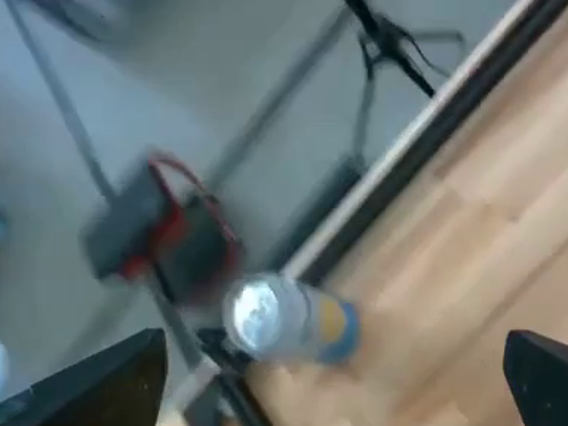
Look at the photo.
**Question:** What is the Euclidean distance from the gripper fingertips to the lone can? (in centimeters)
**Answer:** about 24.3 cm

